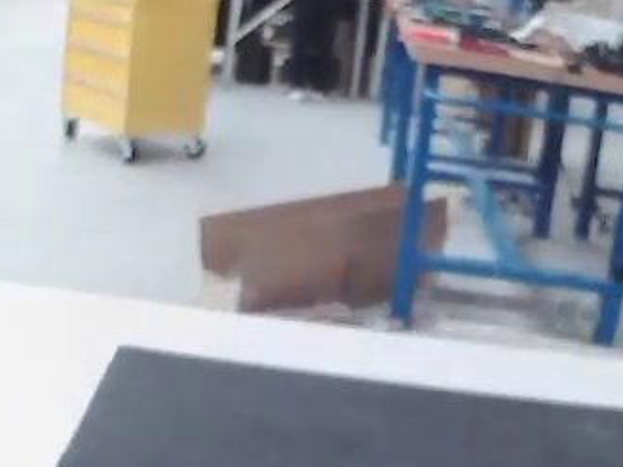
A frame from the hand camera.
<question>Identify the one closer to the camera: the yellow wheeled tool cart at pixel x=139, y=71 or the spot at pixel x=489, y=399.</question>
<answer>the spot at pixel x=489, y=399</answer>
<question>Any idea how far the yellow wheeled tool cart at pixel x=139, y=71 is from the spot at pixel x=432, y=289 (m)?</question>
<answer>approximately 1.792m</answer>
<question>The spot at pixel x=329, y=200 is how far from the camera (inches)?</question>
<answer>approximately 116.0in</answer>
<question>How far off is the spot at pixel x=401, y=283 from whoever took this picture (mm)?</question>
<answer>approximately 2927mm</answer>
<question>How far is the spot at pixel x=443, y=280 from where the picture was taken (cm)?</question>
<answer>approximately 324.6cm</answer>
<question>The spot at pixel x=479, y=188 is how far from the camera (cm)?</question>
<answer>approximately 380.7cm</answer>
